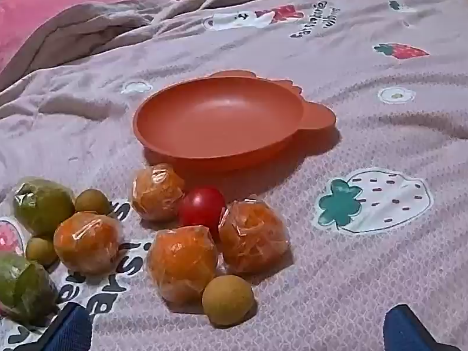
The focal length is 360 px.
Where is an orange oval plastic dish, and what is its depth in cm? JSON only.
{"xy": [233, 119], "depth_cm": 30.5}
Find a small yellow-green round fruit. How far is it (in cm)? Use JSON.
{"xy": [227, 297], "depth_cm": 17.2}
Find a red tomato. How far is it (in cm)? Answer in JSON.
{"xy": [204, 204], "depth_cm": 21.5}
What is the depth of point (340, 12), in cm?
54.4
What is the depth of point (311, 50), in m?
0.40
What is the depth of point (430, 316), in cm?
15.1
